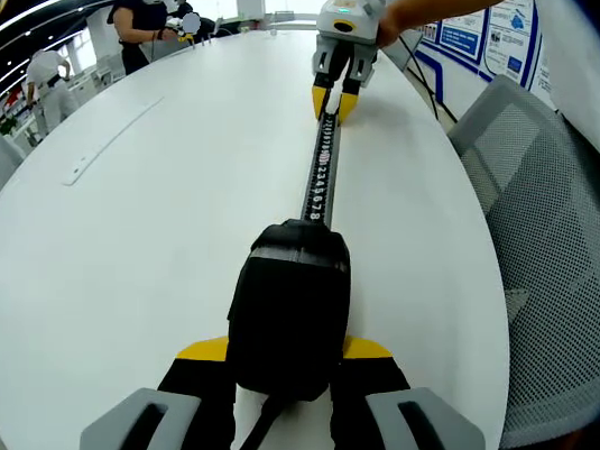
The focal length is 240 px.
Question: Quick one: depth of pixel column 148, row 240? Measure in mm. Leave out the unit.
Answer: 188

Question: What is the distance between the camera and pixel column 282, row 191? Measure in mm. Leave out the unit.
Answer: 228

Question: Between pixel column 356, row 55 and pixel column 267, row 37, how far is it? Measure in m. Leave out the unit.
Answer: 1.135

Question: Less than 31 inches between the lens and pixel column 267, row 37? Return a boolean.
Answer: false

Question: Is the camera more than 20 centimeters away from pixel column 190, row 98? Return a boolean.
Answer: true

